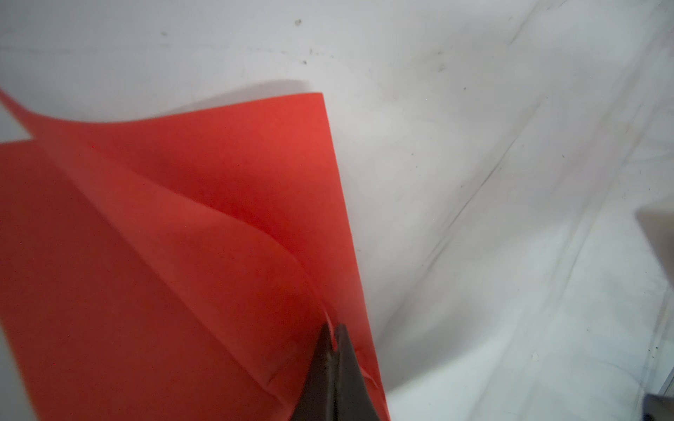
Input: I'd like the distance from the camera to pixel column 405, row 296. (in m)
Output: Its depth is about 0.116 m.
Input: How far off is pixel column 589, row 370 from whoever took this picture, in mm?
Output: Pixel column 589, row 370 sits about 213 mm away.
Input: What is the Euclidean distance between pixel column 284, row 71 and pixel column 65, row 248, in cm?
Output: Close to 8.2 cm.
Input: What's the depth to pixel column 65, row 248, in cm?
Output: I'd estimate 6.2 cm.
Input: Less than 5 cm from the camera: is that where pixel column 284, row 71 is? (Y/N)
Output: N
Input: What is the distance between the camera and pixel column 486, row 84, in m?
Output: Maybe 0.142 m.
